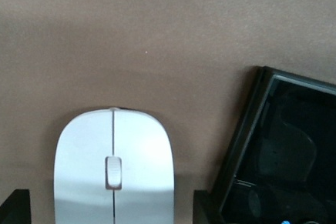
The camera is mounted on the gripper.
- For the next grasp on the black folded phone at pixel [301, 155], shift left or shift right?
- right
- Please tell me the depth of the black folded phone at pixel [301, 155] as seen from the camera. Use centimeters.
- 14 cm
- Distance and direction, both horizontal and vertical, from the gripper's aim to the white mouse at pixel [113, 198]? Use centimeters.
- right by 0 cm, up by 2 cm
